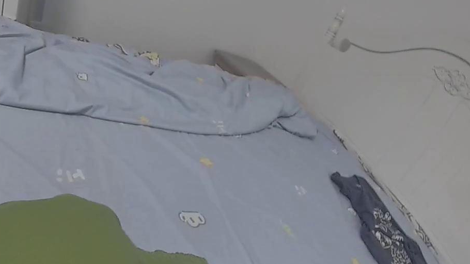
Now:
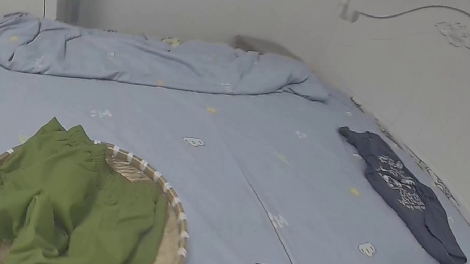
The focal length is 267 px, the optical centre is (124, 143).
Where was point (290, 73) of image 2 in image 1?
[281, 107]
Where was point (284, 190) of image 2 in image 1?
out of view
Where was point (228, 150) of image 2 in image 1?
[232, 228]
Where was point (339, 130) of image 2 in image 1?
[332, 178]
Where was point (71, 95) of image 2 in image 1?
[28, 142]
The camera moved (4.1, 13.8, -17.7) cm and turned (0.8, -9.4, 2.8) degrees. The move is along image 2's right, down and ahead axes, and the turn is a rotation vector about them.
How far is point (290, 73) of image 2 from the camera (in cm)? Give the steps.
Match in image 1: (281, 107)
Lens distortion: too large to triangulate
Estimated depth ~ 101.0 cm
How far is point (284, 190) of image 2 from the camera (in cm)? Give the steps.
Match in image 1: out of view, so can't triangulate
Estimated depth ~ 52.1 cm
